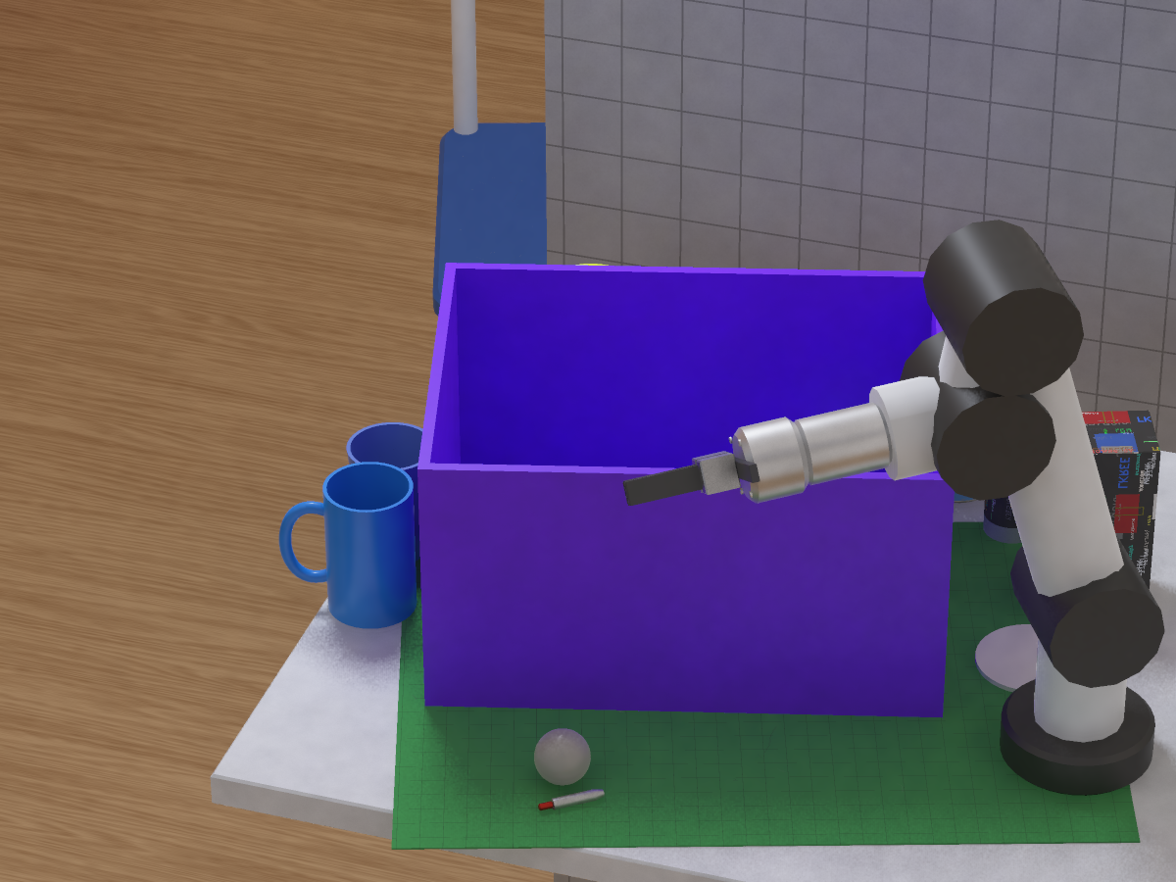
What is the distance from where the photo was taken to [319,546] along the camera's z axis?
16.810ft

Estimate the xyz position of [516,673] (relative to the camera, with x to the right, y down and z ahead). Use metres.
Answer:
(-0.055, 0.179, 3.307)

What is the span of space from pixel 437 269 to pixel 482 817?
1.630m

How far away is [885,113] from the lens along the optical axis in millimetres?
3737

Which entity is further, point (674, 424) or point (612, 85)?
point (612, 85)

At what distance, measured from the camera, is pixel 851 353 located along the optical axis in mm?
3478

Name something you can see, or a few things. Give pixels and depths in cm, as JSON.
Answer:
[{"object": "plug", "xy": [572, 800], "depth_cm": 321.7}]

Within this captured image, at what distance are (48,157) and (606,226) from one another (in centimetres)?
216.7

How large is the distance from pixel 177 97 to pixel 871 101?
246.7 cm

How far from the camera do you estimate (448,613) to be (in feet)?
10.757

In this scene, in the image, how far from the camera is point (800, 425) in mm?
3056

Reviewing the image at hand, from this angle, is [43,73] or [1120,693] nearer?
[1120,693]

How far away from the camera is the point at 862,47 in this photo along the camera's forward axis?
3.709 metres

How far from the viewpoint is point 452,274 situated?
344.1cm

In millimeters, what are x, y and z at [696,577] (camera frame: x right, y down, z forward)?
(82, 103, 3250)

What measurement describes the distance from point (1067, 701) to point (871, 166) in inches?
28.23

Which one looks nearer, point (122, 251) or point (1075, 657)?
point (1075, 657)

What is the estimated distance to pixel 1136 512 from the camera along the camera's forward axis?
3367 millimetres
